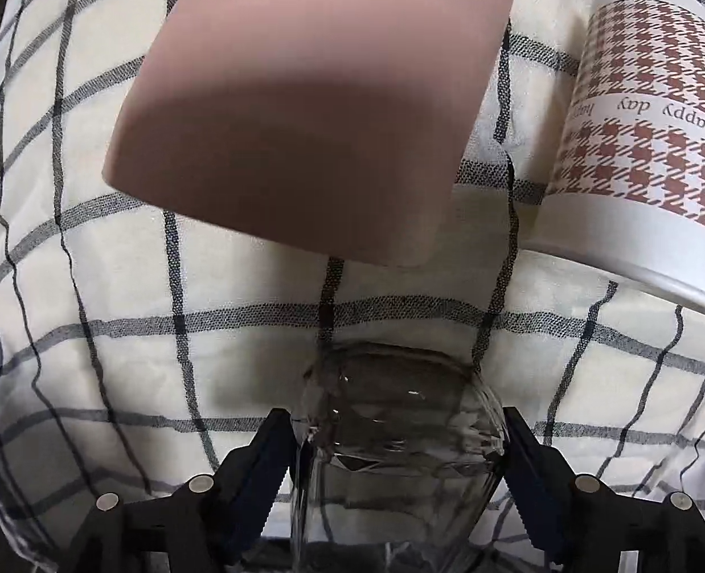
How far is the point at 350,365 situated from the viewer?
10.6cm

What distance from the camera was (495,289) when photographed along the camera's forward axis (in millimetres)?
107

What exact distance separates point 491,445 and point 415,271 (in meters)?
0.057

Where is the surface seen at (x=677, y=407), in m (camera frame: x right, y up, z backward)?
(0.176, -0.061, -0.120)

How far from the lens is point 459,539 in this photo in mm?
88

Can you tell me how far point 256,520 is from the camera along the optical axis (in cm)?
7.3

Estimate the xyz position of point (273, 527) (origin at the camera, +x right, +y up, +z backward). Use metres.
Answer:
(-0.048, -0.131, -0.158)

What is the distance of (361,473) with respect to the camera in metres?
0.084

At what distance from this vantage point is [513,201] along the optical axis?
9.7cm

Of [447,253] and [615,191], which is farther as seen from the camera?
[447,253]

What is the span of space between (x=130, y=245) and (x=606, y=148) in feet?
0.486

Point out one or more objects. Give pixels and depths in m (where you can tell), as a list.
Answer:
- houndstooth paper cup (662, 148): 0.047 m
- pink cup (326, 103)
- clear glass cup (397, 479)
- checked cloth (274, 331): 0.117 m

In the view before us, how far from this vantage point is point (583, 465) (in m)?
0.134

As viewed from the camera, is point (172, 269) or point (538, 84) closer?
point (538, 84)

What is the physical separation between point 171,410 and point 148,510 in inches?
3.01

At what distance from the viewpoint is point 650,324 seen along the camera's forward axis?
4.18 inches

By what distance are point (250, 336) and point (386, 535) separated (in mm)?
80

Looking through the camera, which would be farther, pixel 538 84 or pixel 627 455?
pixel 627 455
